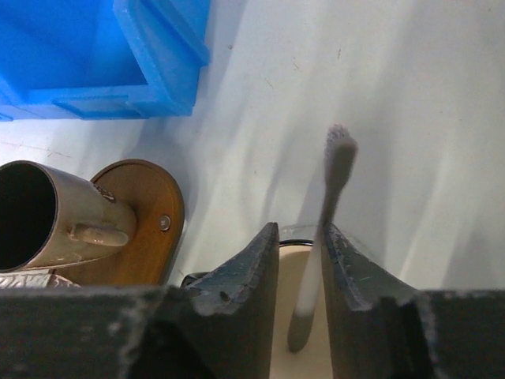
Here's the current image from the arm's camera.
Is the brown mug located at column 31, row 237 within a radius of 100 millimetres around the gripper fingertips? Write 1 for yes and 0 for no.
0
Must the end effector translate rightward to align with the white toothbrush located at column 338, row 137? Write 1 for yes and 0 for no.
1
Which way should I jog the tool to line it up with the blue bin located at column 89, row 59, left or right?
Left for the blue bin located at column 89, row 59.
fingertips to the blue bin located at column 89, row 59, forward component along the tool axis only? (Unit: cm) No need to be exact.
The blue bin located at column 89, row 59: 25 centimetres.
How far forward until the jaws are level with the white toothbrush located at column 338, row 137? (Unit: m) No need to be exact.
Estimated 0.12 metres.
